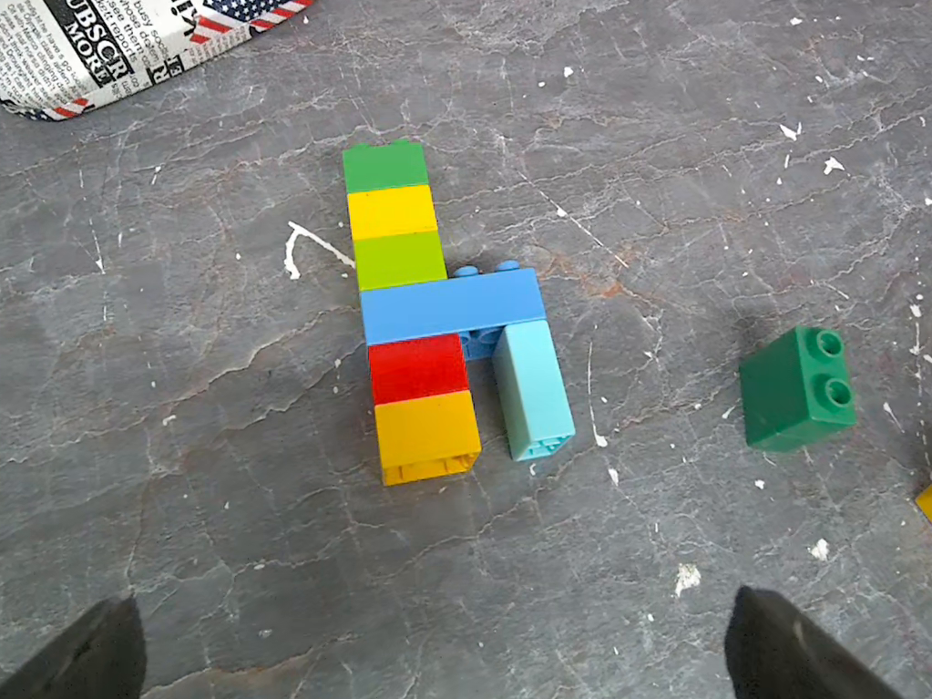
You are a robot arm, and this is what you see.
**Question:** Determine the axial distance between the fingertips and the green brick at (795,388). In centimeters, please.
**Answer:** 10.8 centimeters.

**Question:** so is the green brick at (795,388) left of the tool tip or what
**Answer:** No.

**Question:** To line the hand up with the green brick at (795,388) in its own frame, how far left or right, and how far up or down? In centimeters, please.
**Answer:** 12.2 centimeters to the right, then 3.3 centimeters down.

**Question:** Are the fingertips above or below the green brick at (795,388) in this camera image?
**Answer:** Below.

